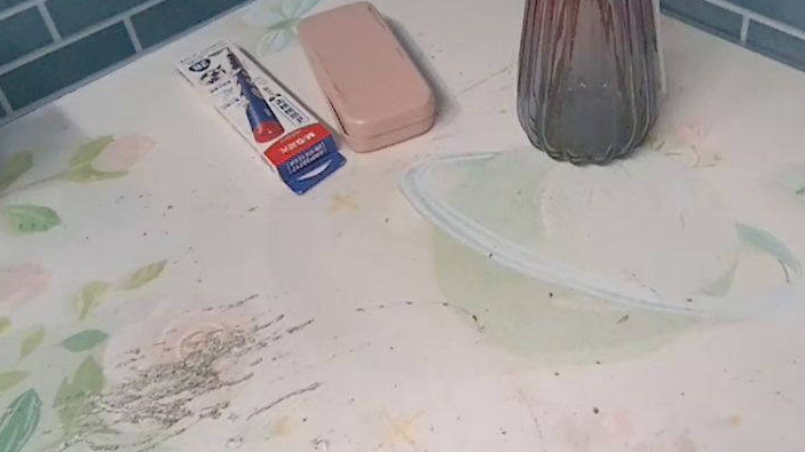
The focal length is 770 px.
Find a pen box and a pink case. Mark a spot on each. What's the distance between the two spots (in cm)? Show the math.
Pen box: pixel (276, 123), depth ≈ 57.9 cm
Pink case: pixel (368, 76), depth ≈ 59.2 cm
Gap across the image ≈ 7.5 cm
Depth gap = 59.2 - 57.9 = 1.3 cm
Straight-line distance = √(gap across the image² + depth gap²) = √(7.5² + 1.3²) = 7.6 cm
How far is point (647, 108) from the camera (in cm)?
53.9
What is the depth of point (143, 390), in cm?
44.1
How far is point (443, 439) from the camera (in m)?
0.41
